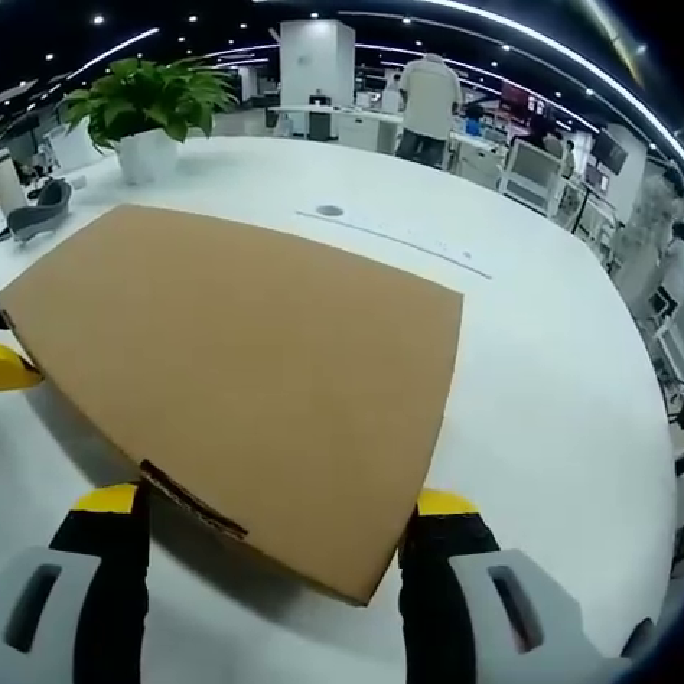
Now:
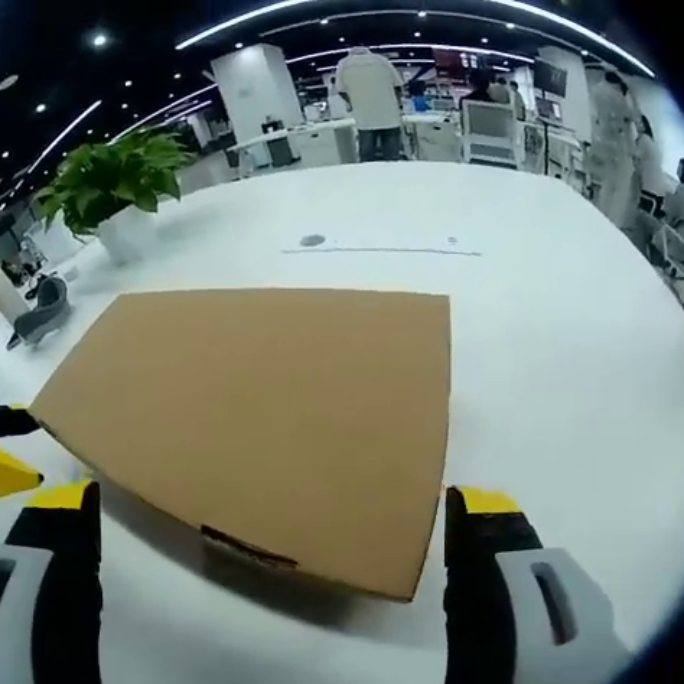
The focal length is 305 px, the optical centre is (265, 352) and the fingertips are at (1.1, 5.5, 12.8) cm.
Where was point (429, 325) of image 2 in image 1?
[440, 315]
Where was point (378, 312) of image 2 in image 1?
[391, 286]
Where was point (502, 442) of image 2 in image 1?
[478, 465]
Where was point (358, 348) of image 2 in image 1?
[363, 313]
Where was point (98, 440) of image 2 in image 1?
[55, 343]
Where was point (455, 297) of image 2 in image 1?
[467, 300]
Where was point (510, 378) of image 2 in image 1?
[496, 405]
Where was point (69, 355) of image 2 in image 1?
[53, 251]
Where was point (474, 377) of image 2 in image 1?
[463, 393]
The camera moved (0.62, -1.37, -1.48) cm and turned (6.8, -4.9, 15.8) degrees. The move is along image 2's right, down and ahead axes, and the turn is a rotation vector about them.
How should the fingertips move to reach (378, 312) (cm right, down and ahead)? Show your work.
Match in image 1: (391, 286)
Lens distortion: too large to triangulate
Estimated depth ≈ 15.8 cm
Right of the camera ≈ 6.2 cm
Down from the camera ≈ -2.2 cm
From the fingertips = (right, down, depth) − fingertips = (6.2, -2.2, 15.8) − (1.1, 5.5, 12.8) = (5.1, -7.7, 3.0) cm
Would the fingertips close on that exact spot? no
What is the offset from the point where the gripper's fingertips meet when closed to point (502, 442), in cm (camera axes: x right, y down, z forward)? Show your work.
Match in image 1: (478, 465)
Lens distortion: too large to triangulate
Estimated depth ≈ 16.3 cm
Right of the camera ≈ 17.1 cm
Down from the camera ≈ 6.5 cm
From the fingertips = (right, down, depth) − fingertips = (17.1, 6.5, 16.3) − (1.1, 5.5, 12.8) = (16.0, 1.0, 3.5) cm
Would the fingertips close on that exact spot? no
